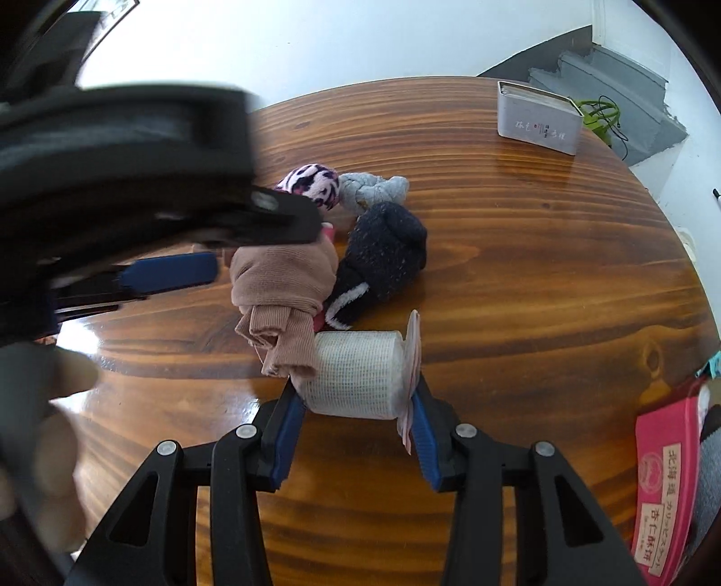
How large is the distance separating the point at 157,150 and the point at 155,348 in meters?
0.244

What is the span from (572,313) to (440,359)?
0.329 feet

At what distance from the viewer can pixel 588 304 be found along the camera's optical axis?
0.142 m

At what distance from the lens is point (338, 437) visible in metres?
0.143

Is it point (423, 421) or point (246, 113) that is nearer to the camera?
point (246, 113)

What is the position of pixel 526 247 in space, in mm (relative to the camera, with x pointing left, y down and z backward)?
(-129, -45, -175)

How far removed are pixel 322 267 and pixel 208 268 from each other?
0.244 ft

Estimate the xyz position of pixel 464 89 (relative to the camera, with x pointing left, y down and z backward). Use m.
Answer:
(-0.199, -0.393, -0.354)

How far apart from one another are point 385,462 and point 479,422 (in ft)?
0.180

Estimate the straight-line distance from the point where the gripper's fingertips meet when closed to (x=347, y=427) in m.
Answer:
0.035

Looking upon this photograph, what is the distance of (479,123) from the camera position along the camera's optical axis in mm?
278

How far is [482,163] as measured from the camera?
23.2 cm

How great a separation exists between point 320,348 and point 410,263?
0.246ft

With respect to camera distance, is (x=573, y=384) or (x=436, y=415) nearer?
(x=436, y=415)

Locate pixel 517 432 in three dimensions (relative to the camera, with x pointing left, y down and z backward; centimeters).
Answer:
(-8.9, 6.8, -12.1)

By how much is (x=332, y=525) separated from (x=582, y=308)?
20.8cm

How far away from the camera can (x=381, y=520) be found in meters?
0.114

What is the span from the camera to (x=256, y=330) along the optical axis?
103 millimetres

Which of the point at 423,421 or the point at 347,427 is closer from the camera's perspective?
the point at 423,421

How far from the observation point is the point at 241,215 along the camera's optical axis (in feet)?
0.208

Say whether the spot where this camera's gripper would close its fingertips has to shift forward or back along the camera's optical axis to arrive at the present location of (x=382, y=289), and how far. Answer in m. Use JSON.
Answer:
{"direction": "forward", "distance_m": 0.025}

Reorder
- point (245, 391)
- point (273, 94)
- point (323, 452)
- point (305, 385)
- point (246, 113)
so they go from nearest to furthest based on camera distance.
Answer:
point (246, 113)
point (305, 385)
point (323, 452)
point (245, 391)
point (273, 94)

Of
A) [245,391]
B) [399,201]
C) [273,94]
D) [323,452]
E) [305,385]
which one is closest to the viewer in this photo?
[305,385]

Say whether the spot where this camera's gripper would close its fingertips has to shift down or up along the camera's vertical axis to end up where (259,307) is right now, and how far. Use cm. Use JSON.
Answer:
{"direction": "up", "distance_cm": 3.7}

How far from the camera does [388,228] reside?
0.475 feet

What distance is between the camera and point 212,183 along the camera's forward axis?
0.040 metres

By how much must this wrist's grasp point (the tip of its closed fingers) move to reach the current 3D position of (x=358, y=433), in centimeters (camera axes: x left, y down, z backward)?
(-0.1, 3.3, -1.3)
